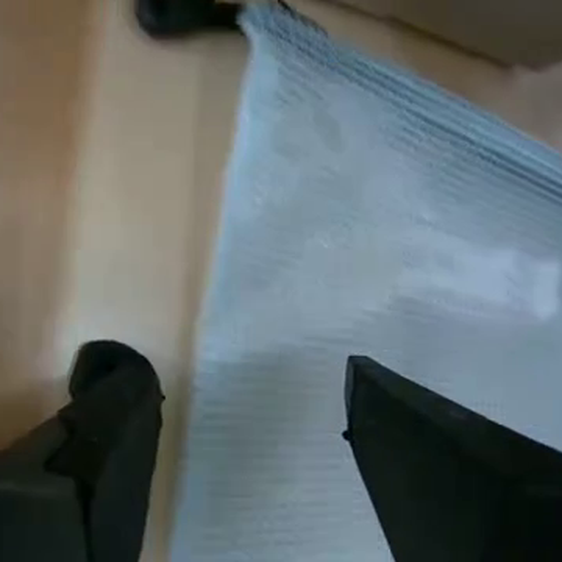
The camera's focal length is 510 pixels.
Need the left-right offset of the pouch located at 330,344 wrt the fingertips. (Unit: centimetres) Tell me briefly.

About 2.1 cm to the right.

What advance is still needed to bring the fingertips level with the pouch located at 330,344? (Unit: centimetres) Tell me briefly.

1.8 cm or so.

